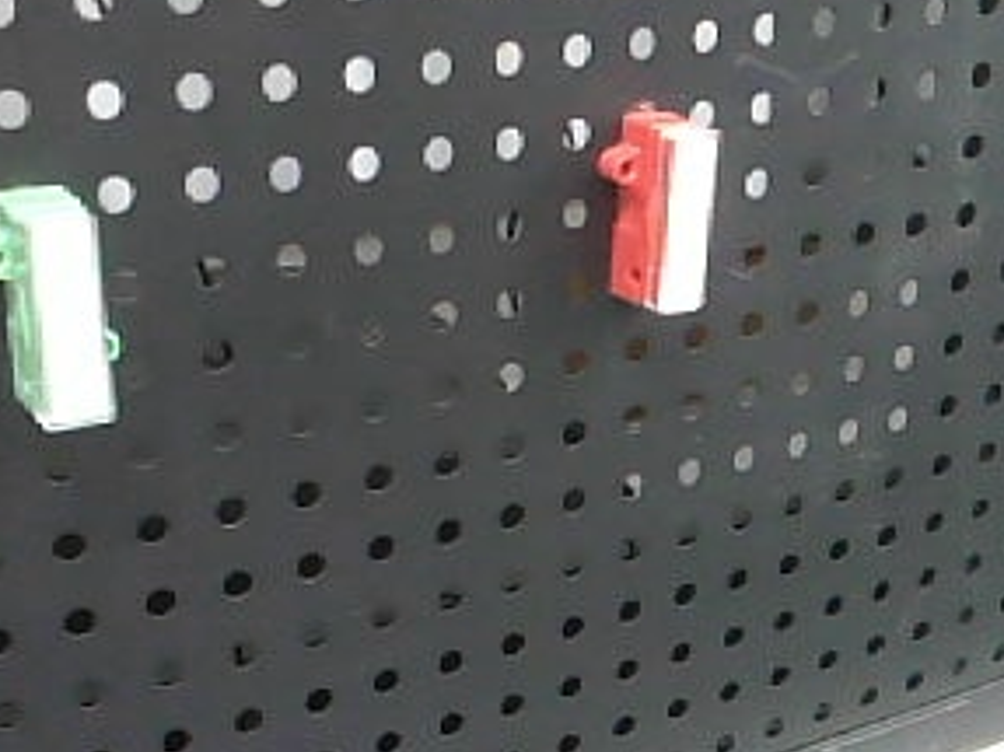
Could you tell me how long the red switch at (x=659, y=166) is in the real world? Approximately 3.8 cm.
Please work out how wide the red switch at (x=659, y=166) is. Approximately 1.9 cm.
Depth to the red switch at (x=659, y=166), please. Approximately 33.6 cm.
